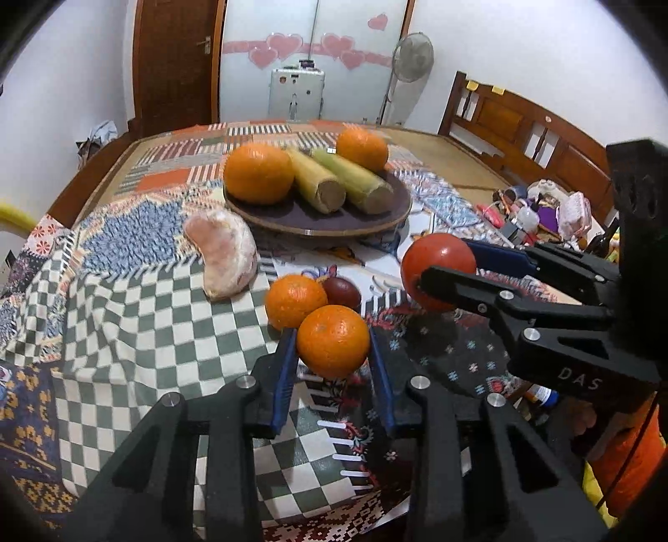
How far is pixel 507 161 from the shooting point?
1.105 meters

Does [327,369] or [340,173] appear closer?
[327,369]

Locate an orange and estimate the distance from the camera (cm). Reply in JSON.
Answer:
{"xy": [334, 341], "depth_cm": 10.3}

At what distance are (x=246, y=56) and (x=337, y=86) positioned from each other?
2.653 ft

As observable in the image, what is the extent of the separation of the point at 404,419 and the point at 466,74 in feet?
6.285

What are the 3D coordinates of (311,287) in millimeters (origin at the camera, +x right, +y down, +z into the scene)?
(-14, 11, 146)

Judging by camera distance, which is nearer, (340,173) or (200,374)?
(200,374)

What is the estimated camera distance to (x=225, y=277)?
0.534ft

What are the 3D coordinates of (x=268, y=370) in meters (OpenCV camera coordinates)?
(-0.024, 0.037, 0.085)

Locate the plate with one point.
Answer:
(376, 223)

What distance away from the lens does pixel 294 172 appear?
0.748ft

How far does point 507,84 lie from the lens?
0.921 m

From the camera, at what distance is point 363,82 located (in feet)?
5.850

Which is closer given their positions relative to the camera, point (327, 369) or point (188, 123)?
point (327, 369)

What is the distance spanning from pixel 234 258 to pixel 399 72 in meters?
1.889

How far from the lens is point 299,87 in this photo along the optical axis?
138.8 centimetres

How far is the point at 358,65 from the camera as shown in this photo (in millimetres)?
1652

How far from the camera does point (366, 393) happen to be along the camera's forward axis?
13.2 cm

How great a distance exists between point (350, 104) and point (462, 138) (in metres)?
1.054
